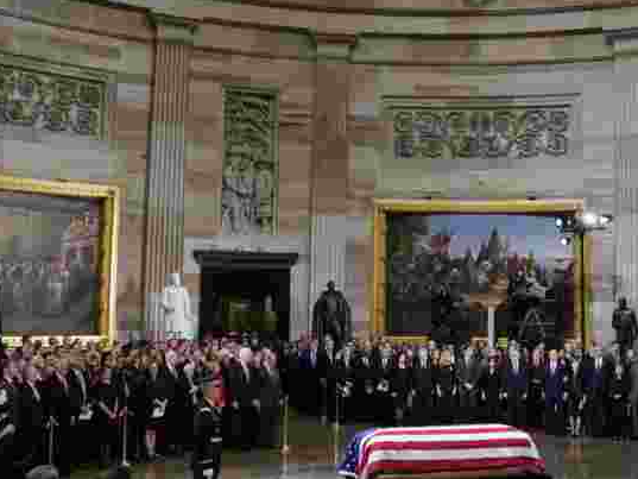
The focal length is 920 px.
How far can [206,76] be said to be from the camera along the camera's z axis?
74.4ft

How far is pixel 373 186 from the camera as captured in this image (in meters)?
23.3

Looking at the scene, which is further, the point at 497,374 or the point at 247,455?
the point at 497,374

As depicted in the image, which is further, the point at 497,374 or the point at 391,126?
the point at 391,126

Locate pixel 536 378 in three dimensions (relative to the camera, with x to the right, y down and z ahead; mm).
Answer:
(4247, 2716, 17666)

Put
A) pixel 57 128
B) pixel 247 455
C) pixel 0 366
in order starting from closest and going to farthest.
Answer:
pixel 0 366 → pixel 247 455 → pixel 57 128

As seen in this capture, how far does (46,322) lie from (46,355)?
741 centimetres

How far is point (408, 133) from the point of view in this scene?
23.5m

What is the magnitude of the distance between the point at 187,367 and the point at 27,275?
6763mm

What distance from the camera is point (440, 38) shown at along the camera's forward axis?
23.5 metres

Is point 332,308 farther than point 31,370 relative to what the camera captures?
Yes

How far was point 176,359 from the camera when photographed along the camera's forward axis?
14982 millimetres

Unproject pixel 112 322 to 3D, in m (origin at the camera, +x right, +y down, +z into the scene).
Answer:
(-4.62, 1.86, 21.10)

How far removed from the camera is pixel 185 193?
22329mm

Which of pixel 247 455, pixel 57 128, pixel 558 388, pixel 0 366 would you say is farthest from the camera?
pixel 57 128

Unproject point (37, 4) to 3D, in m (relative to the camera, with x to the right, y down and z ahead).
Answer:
(-6.25, -5.25, 20.89)

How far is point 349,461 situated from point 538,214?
1391cm

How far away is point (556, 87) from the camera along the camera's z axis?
22727mm

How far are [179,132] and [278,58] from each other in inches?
126

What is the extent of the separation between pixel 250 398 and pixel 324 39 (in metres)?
11.3

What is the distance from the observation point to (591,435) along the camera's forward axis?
1703 cm

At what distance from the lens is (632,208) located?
70.2 feet

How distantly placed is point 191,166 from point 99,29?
3.82m
